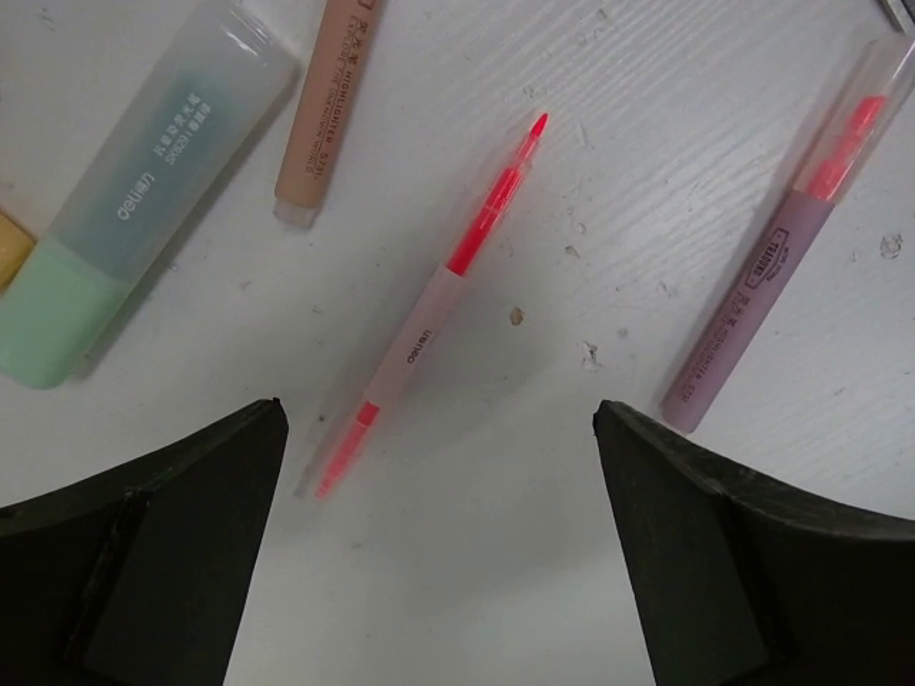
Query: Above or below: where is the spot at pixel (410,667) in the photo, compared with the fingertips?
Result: below
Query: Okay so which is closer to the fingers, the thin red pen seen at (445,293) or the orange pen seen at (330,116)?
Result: thin red pen
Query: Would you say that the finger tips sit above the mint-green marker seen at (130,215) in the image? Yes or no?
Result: no
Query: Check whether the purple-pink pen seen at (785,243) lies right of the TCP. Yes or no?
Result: yes
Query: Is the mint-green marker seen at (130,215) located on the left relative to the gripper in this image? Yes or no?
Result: yes
